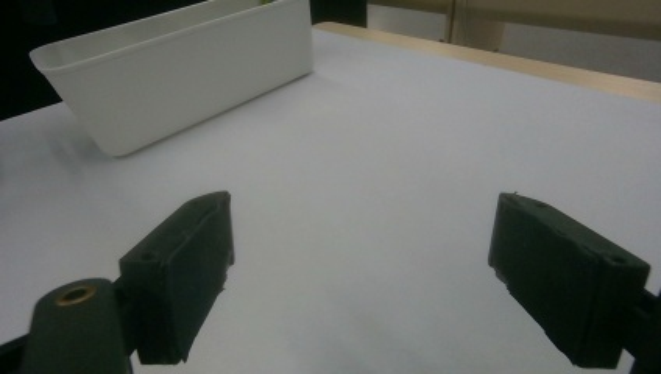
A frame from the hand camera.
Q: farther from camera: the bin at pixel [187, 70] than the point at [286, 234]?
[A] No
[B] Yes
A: B
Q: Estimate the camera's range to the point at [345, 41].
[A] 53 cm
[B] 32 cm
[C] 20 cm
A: A
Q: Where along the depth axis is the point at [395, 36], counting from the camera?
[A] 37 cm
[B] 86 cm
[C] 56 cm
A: C
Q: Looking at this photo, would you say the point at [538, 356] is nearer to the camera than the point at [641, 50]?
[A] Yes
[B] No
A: A
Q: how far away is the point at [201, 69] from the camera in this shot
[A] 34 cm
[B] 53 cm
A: A
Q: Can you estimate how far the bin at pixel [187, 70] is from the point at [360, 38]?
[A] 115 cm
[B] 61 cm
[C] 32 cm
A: C
